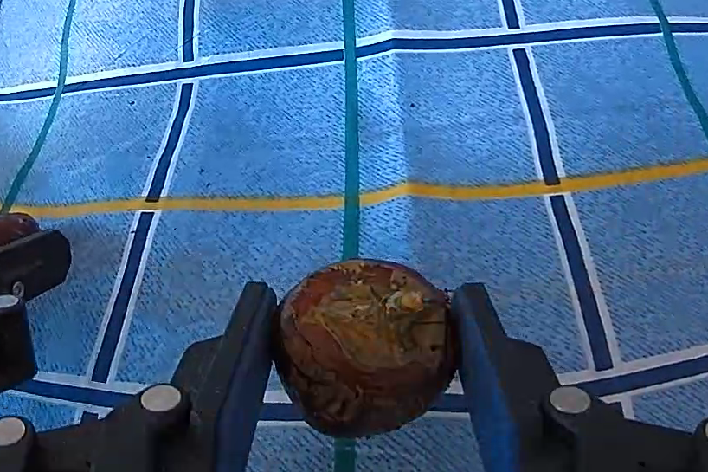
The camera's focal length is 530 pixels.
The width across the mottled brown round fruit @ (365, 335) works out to 3.7 cm.
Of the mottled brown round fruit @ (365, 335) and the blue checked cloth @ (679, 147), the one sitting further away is the blue checked cloth.
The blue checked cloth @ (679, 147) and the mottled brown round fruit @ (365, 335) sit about 16.3 cm from each other.
